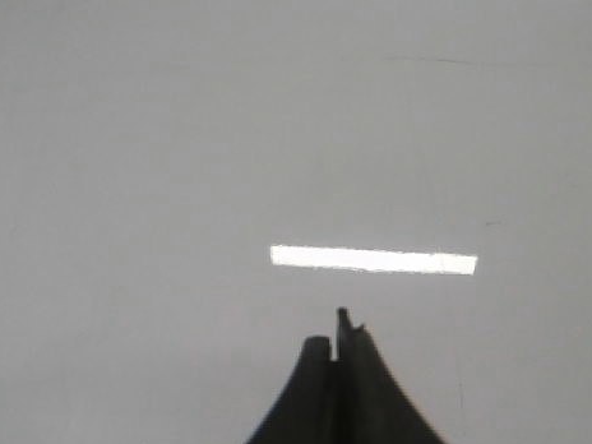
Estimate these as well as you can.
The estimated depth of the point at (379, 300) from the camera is 35.0 centimetres.
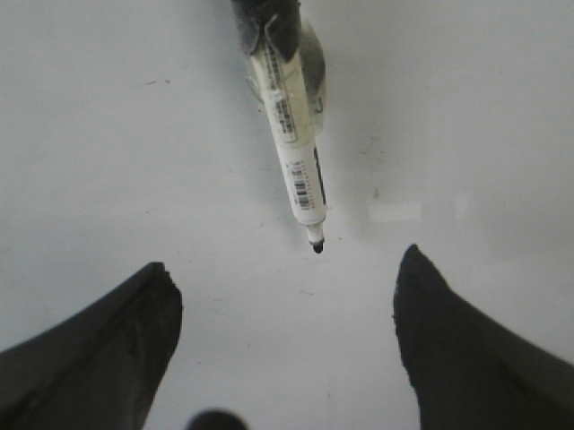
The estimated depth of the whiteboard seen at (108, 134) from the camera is 18.0 centimetres.
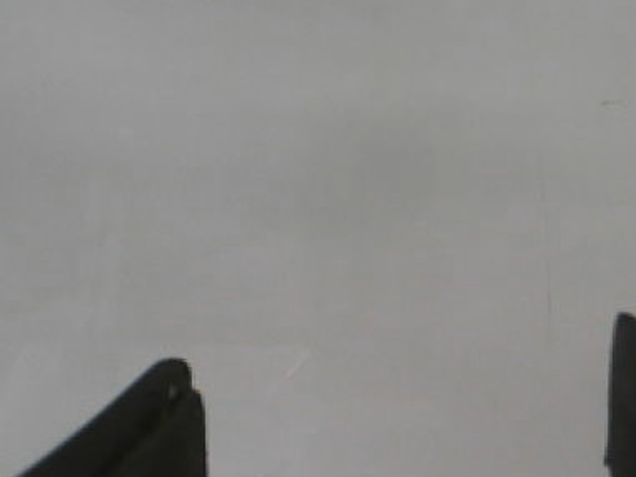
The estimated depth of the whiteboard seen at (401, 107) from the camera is 35.1 centimetres.
